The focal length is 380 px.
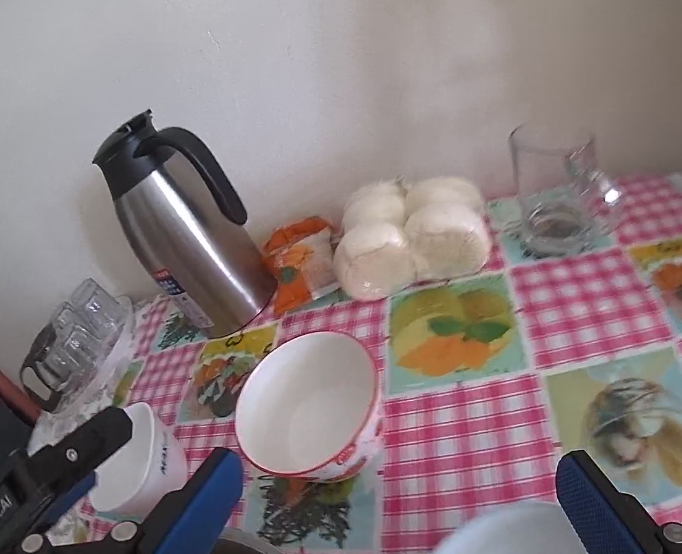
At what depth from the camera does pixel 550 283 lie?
30.9 centimetres

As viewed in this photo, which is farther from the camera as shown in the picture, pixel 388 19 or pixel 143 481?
pixel 388 19

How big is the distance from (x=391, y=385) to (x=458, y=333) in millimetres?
72

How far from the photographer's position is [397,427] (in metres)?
0.269

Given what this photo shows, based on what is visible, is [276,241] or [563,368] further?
[276,241]

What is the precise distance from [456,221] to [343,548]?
279 millimetres

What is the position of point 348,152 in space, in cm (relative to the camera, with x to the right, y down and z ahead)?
(0.6, -16.2, 47.5)

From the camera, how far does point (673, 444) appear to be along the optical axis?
6.27 inches

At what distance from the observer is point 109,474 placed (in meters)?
0.304

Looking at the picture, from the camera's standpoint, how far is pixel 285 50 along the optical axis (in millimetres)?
398

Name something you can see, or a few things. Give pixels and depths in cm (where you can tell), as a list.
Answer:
- glass mug [559,189]
- checked tablecloth [587,300]: 27.5 cm

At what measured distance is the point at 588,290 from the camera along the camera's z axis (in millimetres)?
283

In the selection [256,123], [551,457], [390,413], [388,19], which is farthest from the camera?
[256,123]

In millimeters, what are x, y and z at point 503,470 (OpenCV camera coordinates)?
(105, 126, 209)

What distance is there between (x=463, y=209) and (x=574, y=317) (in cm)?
13.8

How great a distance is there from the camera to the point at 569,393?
0.227m

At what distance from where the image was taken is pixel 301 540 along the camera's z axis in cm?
22.9

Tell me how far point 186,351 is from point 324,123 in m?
0.341
